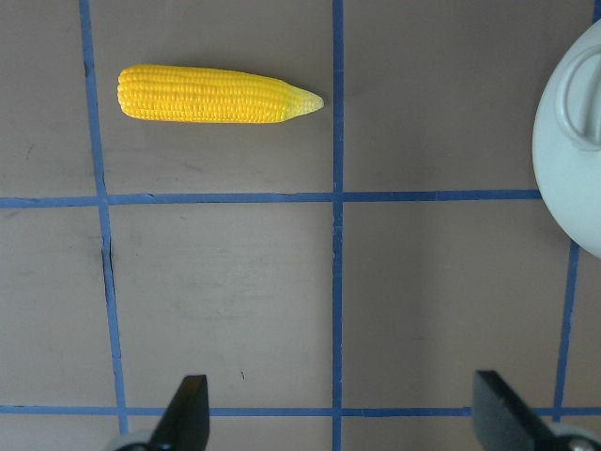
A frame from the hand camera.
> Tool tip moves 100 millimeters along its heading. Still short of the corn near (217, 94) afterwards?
Yes
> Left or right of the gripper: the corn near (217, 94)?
Left
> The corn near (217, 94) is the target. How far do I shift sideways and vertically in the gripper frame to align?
Left by 87 millimeters, then up by 149 millimeters
